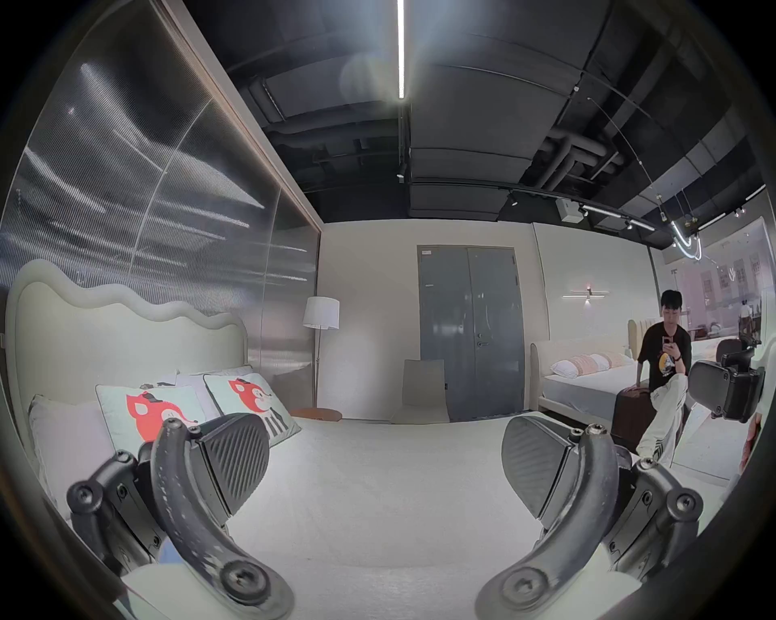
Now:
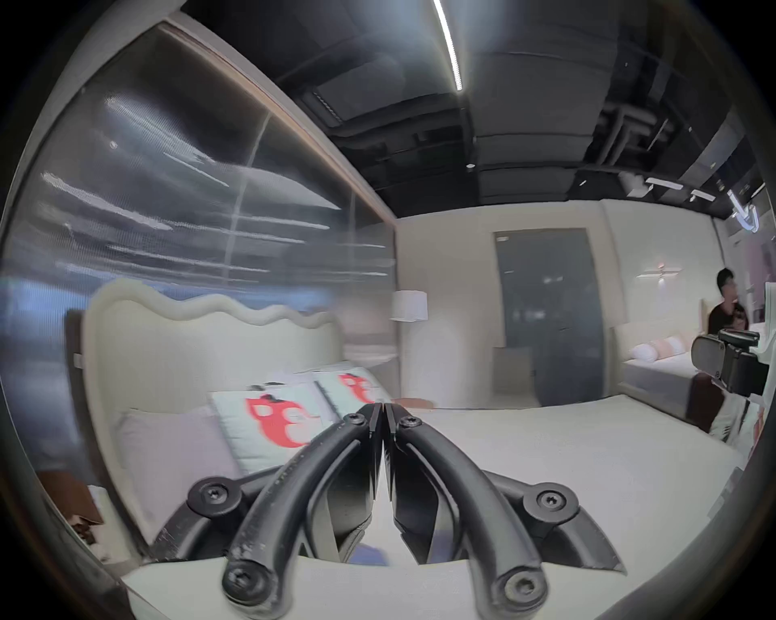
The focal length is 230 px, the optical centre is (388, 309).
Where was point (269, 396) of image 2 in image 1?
[149, 395]
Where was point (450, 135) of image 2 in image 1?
[391, 145]
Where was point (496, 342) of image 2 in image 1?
[411, 354]
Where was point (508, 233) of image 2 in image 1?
[433, 247]
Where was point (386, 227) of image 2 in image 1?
[311, 231]
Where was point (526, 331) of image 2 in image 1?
[441, 345]
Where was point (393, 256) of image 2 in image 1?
[315, 261]
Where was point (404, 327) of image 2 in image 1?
[318, 335]
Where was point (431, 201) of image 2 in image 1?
[360, 209]
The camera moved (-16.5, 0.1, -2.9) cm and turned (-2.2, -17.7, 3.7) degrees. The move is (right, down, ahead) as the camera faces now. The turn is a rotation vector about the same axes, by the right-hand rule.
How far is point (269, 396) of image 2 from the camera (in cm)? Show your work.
Same point in image 1: (149, 395)
Lens distortion: too large to triangulate
Depth ≈ 64.2 cm
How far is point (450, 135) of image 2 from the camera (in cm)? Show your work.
Same point in image 1: (391, 145)
Lens distortion: too large to triangulate
Depth ≈ 259.5 cm
